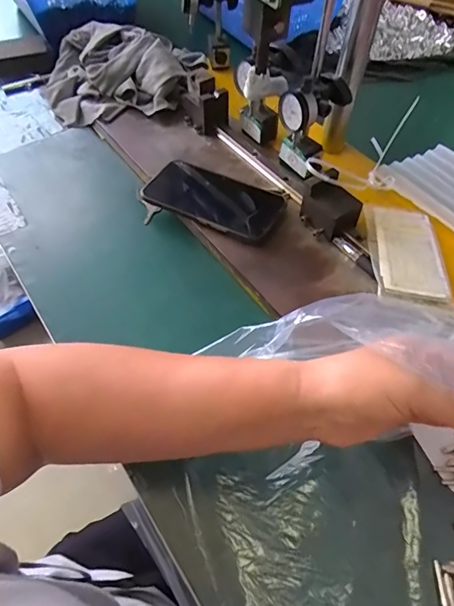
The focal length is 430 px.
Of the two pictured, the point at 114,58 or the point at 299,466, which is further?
the point at 114,58

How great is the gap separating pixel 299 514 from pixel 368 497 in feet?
0.19

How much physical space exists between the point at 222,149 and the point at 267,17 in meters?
0.20

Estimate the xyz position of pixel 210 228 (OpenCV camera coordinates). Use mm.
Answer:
(-18, -83, 485)

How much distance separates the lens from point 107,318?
56.1 centimetres

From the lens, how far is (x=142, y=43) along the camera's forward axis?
2.080 ft

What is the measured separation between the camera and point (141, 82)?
0.62m

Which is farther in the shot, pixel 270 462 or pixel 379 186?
pixel 379 186

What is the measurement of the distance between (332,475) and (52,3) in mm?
803

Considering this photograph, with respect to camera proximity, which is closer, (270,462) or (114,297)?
(270,462)

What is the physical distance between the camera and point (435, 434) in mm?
363

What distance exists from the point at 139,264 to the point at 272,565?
0.37 m

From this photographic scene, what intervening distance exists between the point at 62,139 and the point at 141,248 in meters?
0.23

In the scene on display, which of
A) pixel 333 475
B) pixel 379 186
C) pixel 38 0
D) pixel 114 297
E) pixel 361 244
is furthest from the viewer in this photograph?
pixel 38 0

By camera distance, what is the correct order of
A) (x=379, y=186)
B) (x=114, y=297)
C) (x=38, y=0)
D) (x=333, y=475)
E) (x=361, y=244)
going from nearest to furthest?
(x=333, y=475) → (x=361, y=244) → (x=379, y=186) → (x=114, y=297) → (x=38, y=0)

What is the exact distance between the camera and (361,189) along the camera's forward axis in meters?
0.50

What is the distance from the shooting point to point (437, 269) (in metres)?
0.43

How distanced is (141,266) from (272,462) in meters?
0.31

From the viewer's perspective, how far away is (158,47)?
585 millimetres

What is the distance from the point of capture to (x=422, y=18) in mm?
765

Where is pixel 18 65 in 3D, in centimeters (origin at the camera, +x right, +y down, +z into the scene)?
(-37.9, -43.0, 78.9)

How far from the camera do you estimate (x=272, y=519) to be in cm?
31.0

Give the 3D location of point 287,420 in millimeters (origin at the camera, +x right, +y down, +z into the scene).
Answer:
(39, 76, 282)
